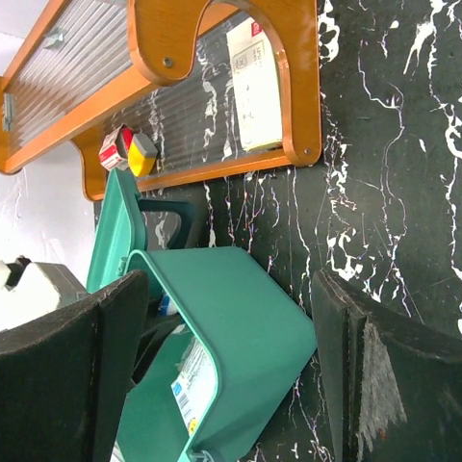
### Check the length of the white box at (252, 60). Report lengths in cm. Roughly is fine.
11 cm

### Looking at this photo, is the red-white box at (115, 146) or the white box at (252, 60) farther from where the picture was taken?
The red-white box

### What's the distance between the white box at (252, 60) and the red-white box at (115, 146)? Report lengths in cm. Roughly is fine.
31 cm

